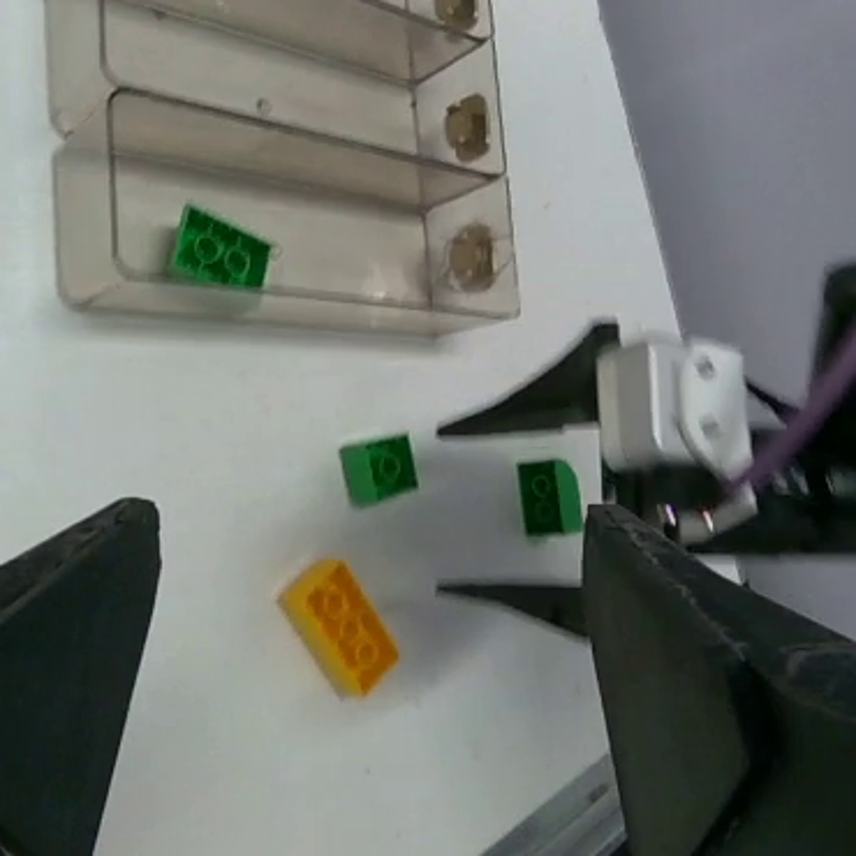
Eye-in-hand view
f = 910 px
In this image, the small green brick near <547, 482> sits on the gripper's right.
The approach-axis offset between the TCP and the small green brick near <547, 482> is 0.24 meters.
